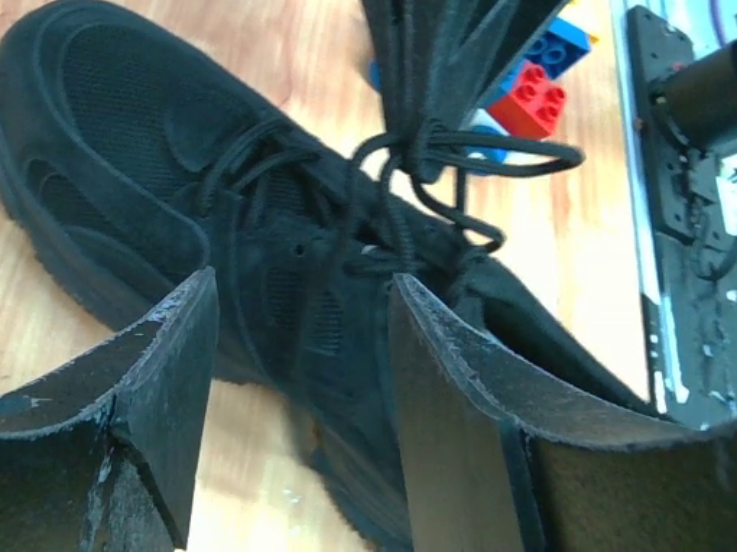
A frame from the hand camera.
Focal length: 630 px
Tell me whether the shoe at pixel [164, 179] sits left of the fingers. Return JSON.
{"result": true}
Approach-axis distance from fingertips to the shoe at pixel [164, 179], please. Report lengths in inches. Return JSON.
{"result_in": 1.8}
